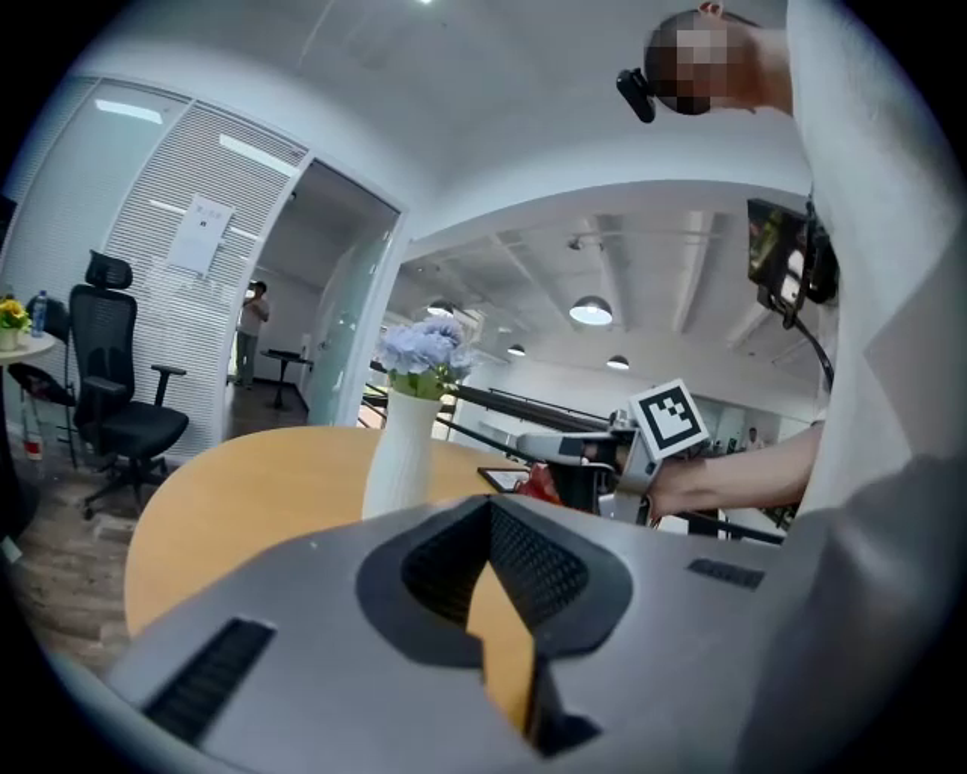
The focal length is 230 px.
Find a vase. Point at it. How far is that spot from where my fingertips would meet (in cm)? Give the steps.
Where the fingertips would meet: at (498, 492), depth ≈ 11.0 cm
Vase: at (398, 482), depth ≈ 26.7 cm
Forward = object depth - fingertip depth = 26.7 - 11.0 = 15.7 cm
Right of the fingertips ≈ -11.5 cm
Down from the fingertips ≈ 6.8 cm
Total distance = sqrt(forward^2 + right^2 + down^2) = sqrt(15.7^2 + (-11.5)^2 + 6.8^2) = 20.6 cm
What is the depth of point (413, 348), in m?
0.25
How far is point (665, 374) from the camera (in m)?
4.53
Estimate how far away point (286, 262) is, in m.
2.61
